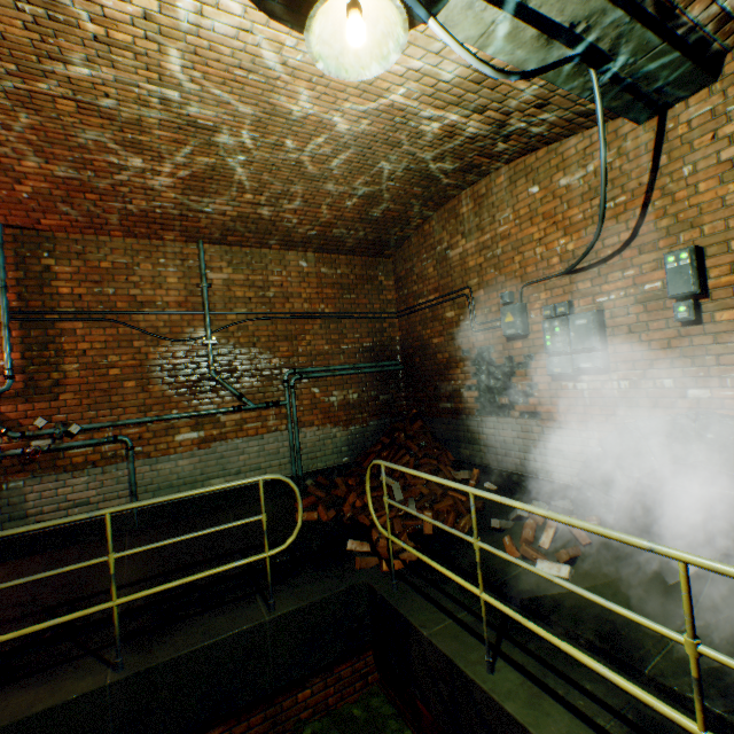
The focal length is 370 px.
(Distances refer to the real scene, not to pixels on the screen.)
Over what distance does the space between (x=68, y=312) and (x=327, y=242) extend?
381 cm

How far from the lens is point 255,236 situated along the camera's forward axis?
5.71 metres

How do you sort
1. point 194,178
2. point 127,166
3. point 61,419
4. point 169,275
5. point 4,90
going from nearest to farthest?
1. point 4,90
2. point 127,166
3. point 194,178
4. point 61,419
5. point 169,275

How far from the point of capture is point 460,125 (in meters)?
3.76

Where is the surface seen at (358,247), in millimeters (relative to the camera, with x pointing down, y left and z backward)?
(-2157, 155, -6605)

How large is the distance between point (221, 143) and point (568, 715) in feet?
18.1

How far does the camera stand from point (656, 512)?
347 cm

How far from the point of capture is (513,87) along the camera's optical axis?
3.11 metres

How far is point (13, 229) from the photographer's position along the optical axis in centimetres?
457

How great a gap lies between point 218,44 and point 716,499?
17.5 feet

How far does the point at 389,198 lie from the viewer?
5395 mm

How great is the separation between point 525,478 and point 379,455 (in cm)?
254

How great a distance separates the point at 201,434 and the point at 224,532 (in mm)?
1429

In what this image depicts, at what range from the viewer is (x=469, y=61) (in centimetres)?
202

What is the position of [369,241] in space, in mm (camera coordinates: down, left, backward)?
(-2226, -51, -6504)

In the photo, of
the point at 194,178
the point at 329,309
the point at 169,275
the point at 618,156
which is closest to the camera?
the point at 618,156

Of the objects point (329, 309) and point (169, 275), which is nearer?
point (169, 275)

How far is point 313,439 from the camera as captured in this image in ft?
20.5

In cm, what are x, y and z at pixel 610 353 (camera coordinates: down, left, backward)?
(-14, -253, -382)

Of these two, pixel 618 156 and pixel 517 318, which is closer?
pixel 618 156

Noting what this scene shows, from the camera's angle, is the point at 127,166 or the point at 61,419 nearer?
the point at 127,166

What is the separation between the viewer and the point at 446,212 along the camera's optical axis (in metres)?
5.77

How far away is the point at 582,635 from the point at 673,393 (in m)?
2.23
